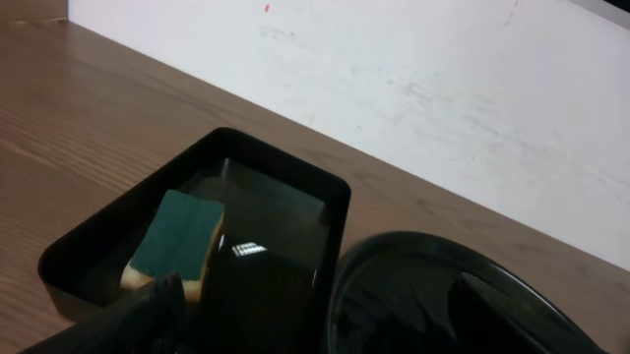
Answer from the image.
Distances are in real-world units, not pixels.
- How far apart, point to point, are the point at (255,134) and the point at (43,61)?
- In the real scene, the point at (255,134) and the point at (43,61) are separated by 31.3 cm, point to point.
- Compute the depth of the point at (43,61) in camera coordinates.
- The camera is separated from the point at (43,61) by 45.1 cm.
- What depth does the camera see the point at (255,134) at?
- Seen from the camera, the point at (255,134) lies at a depth of 51.5 cm.
- Along the viewing direction, how far away is the point at (569,56)?
- The point at (569,56) sits 49.8 cm from the camera.
- Less than 40 cm from the camera: is that where the point at (612,230) is?
- nope
- Distance of the point at (132,250) from camera < 18 cm?
- nope
- From where this photo was taken, how far away is the point at (421,135)?
- The z-distance from the camera to the point at (421,135) is 59.7 cm.
- Can you estimate how far the point at (132,250) is from the point at (569,56)?
- The 3D distance between the point at (569,56) and the point at (132,250) comes to 65.0 cm.
